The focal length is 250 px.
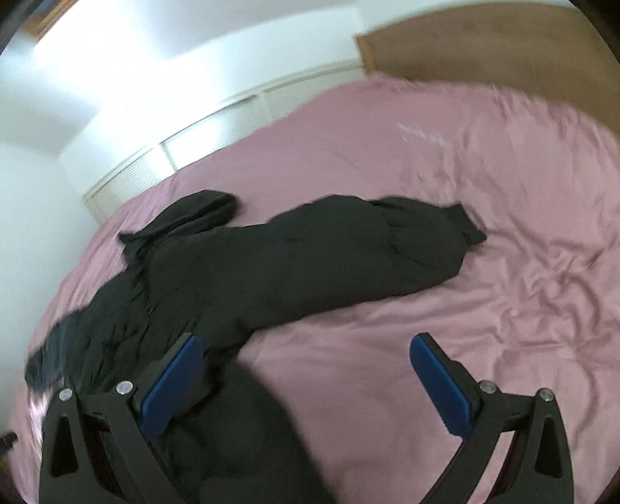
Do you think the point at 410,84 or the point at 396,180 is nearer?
the point at 396,180

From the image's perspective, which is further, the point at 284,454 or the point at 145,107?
the point at 145,107

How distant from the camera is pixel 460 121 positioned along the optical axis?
0.439 metres

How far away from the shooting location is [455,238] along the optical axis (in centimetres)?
27.7

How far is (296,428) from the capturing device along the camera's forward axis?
19.4 centimetres

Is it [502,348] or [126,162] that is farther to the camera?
[126,162]

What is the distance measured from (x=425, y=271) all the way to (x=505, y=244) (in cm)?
14.4

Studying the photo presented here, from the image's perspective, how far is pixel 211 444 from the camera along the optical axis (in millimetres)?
167

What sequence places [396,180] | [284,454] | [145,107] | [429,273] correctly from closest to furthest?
[284,454], [429,273], [396,180], [145,107]

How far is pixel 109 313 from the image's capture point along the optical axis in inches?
15.72

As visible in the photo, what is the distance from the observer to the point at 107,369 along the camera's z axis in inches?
10.34

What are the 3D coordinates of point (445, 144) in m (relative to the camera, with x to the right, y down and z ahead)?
(0.280, -0.226, 0.423)

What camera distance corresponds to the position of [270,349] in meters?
0.273

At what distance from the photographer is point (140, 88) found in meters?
0.988

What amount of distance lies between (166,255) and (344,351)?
376 mm

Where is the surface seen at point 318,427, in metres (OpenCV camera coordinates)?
(0.008, 0.166, 0.191)

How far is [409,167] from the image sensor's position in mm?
463

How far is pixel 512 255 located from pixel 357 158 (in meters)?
0.434

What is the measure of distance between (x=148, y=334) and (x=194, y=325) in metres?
0.100

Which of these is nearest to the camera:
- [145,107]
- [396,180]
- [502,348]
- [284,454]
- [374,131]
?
[284,454]

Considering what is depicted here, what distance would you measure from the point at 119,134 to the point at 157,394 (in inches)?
69.95

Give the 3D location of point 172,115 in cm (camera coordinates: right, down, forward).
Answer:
(-84.3, -85.3, 118.3)

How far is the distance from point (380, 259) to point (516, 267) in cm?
19.3
